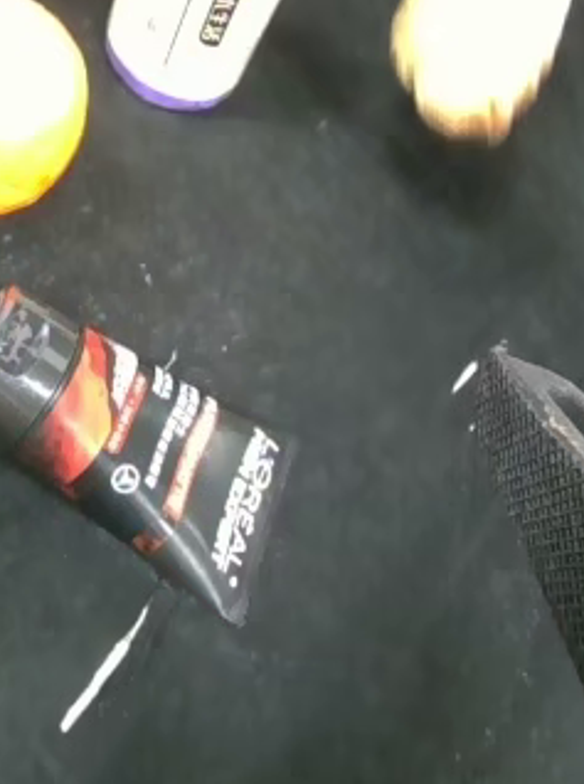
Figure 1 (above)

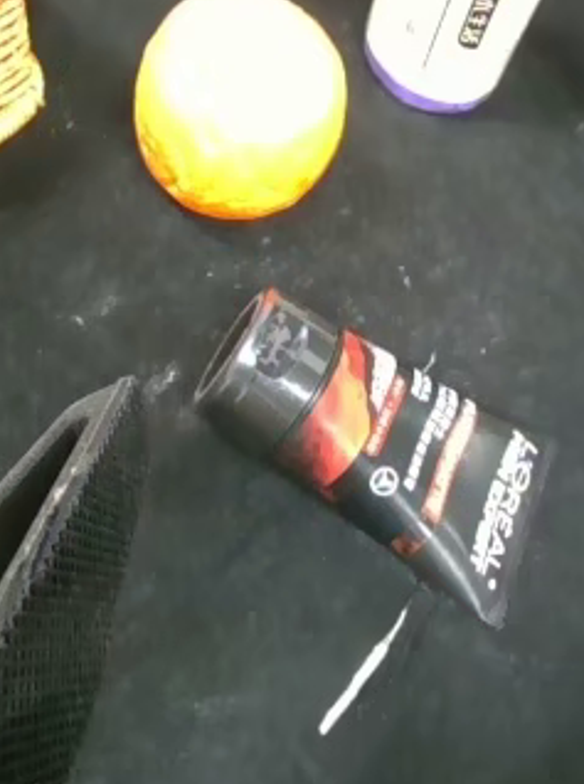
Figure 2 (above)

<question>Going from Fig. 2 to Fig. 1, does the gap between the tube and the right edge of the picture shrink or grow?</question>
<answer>grow</answer>
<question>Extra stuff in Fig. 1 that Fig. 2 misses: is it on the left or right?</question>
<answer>right</answer>
